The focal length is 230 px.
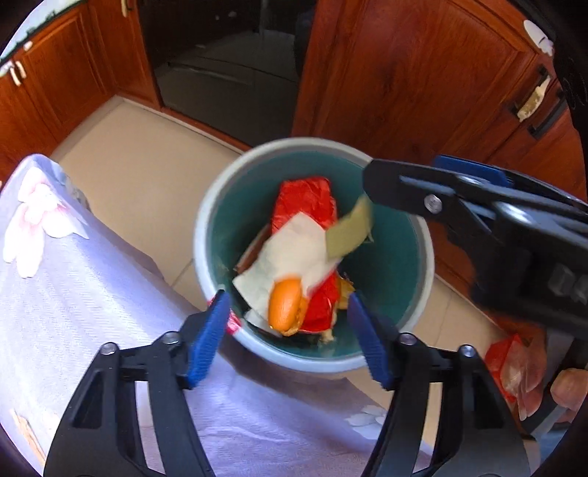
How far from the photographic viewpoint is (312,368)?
0.148 m

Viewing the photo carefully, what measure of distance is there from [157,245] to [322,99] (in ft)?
1.991

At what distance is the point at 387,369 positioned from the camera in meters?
0.063

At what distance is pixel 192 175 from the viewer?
72.2cm

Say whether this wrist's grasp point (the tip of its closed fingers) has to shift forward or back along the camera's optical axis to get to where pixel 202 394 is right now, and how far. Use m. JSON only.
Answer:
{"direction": "back", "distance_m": 0.038}

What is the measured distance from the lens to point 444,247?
0.487 metres

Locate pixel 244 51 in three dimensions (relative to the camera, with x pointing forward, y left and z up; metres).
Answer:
(0.358, 0.093, 0.405)

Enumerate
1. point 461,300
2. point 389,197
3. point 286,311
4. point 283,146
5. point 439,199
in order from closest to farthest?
point 439,199 < point 389,197 < point 286,311 < point 283,146 < point 461,300

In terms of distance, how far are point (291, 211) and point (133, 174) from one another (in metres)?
0.760

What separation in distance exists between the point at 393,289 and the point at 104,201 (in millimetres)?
938

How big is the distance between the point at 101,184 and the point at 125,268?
0.814 m

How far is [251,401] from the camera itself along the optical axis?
0.355ft

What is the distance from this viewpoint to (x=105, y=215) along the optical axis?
2.058ft

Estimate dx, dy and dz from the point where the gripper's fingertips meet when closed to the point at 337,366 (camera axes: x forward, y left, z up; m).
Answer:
(0.020, -0.039, -0.064)

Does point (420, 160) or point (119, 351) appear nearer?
point (119, 351)

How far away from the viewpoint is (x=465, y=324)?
617 millimetres

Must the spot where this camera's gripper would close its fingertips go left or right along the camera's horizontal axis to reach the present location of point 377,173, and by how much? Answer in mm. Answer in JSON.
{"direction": "right", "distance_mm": 39}

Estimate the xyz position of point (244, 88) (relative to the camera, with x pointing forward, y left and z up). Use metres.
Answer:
(0.456, 0.104, 0.367)

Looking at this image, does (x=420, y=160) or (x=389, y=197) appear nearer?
(x=389, y=197)

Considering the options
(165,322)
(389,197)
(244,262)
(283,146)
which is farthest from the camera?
(244,262)

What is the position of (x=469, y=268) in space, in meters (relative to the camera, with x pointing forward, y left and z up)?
(0.475, -0.507, -0.083)

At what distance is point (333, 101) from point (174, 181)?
0.592 meters

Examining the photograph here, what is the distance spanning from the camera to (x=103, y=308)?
0.330 ft

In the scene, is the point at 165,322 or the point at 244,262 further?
the point at 244,262

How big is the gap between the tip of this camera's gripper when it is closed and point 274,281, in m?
0.116

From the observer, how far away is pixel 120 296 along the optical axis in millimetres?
113

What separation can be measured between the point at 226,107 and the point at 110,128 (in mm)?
784
